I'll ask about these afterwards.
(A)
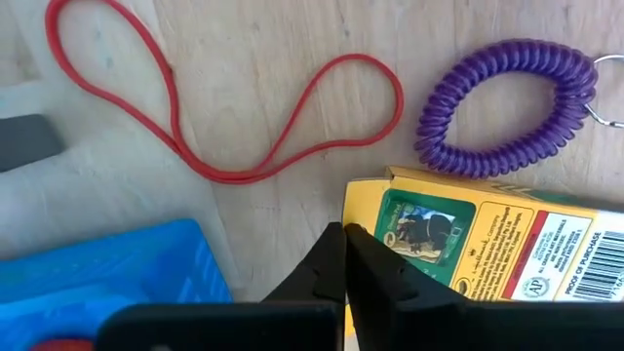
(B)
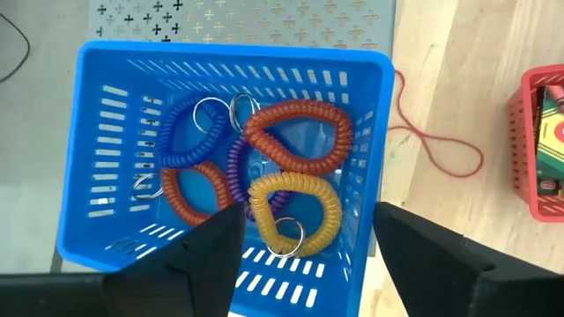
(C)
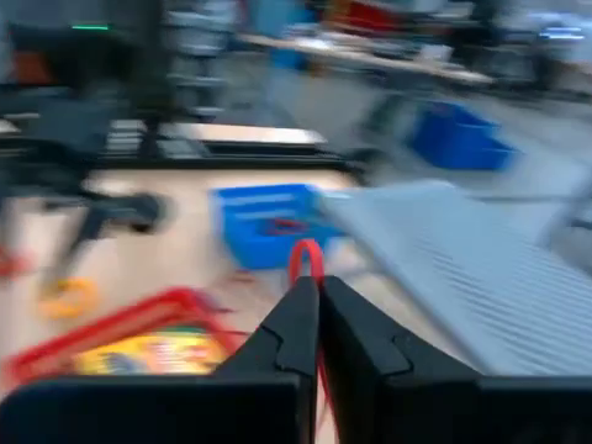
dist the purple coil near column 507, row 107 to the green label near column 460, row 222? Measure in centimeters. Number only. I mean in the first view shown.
4.3
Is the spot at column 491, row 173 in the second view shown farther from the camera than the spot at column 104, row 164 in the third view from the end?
yep
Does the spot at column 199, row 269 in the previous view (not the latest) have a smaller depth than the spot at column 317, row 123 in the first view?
yep
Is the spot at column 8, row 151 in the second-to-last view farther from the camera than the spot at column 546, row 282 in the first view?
yep
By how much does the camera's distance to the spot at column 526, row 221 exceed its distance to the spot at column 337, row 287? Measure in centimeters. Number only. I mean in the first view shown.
4.9
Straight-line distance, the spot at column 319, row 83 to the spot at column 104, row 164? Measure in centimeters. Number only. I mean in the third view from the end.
8.6
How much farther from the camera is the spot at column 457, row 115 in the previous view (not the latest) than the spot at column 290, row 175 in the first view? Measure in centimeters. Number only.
14.5
